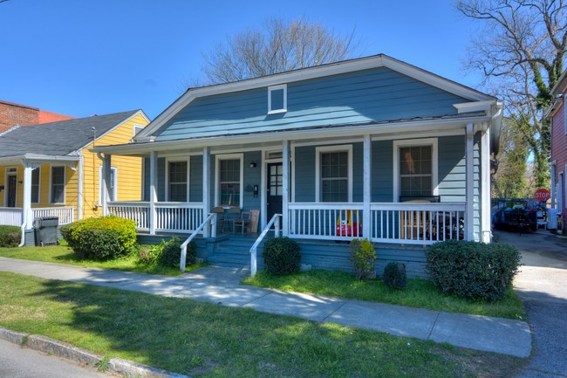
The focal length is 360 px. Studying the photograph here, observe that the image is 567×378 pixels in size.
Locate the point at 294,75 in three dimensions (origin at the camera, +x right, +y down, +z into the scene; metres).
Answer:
(0.32, -3.31, 10.55)

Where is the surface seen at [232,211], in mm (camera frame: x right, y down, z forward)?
(-1566, 696, 11078)

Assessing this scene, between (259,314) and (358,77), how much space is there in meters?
6.98

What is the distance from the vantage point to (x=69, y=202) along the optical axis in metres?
15.3

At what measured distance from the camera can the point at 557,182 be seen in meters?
19.0

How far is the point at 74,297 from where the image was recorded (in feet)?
21.0

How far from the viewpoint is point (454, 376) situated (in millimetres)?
3570

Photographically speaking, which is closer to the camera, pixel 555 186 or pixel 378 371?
pixel 378 371

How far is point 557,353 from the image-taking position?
4277mm

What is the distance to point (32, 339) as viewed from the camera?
457 centimetres

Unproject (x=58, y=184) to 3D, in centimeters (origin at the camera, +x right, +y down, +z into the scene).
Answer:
(-986, -19, 1585)

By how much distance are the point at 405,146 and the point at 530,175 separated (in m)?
45.6

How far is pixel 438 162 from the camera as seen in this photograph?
8.69 metres

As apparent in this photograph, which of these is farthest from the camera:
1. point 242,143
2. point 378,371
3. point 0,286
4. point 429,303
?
point 242,143

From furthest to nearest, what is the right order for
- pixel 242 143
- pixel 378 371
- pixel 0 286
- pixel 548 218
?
pixel 548 218 → pixel 242 143 → pixel 0 286 → pixel 378 371

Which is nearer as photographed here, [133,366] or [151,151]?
[133,366]

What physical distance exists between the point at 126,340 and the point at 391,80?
27.2 ft

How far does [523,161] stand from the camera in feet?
110

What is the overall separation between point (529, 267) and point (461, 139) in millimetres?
4033

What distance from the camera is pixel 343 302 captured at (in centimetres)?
628

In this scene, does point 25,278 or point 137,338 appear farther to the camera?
point 25,278

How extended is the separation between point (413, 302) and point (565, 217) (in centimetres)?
1570

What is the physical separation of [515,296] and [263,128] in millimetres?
7450
